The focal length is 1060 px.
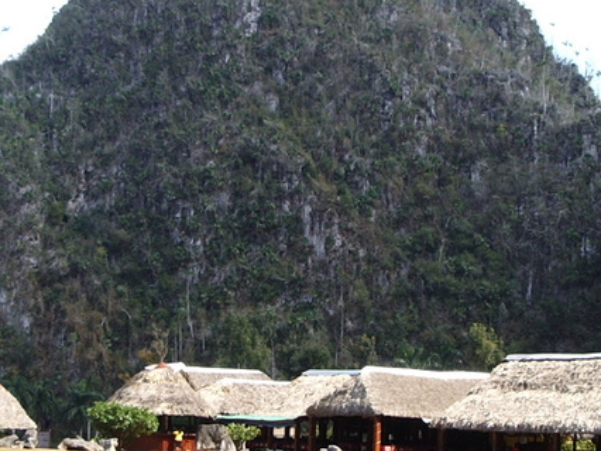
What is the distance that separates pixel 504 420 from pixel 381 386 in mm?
6068

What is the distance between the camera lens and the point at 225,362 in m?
64.0

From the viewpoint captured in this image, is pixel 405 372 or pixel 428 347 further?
pixel 428 347

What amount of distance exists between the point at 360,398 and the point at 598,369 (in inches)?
315

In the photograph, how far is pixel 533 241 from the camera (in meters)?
79.0

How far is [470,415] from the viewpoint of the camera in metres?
31.7

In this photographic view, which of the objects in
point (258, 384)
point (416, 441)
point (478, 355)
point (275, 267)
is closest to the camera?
point (416, 441)

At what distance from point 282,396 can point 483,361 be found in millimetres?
25559

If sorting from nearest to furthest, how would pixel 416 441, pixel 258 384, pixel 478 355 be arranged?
pixel 416 441
pixel 258 384
pixel 478 355

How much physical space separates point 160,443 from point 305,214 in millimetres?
42582

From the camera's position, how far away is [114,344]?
7472 cm

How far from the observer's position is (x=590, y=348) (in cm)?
7087

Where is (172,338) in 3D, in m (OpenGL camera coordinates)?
(-8.90, -7.93, -73.74)

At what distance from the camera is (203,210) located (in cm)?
7997

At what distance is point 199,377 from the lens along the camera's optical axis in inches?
1779

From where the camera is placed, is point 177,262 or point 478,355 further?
point 177,262

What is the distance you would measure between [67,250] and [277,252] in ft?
51.7

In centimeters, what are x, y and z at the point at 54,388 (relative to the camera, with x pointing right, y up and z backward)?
(-1557, -1031, -6678)

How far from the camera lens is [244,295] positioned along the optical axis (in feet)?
247

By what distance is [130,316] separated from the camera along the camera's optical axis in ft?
248

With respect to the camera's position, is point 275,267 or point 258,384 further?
point 275,267

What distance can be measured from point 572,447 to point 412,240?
44.9m

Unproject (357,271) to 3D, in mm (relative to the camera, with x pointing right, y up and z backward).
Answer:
(4169, -3369, -77452)
